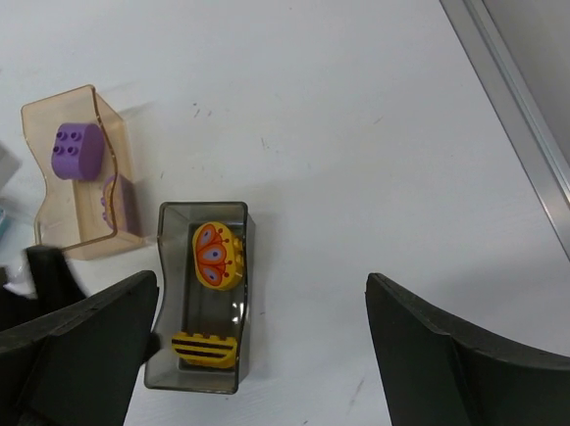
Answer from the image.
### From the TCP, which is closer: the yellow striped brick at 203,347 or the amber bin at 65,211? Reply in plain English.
My pick is the yellow striped brick.

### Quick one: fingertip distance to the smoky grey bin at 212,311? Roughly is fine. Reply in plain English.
Close to 10 in.

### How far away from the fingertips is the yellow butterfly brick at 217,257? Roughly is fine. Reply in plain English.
About 8 in straight-line.

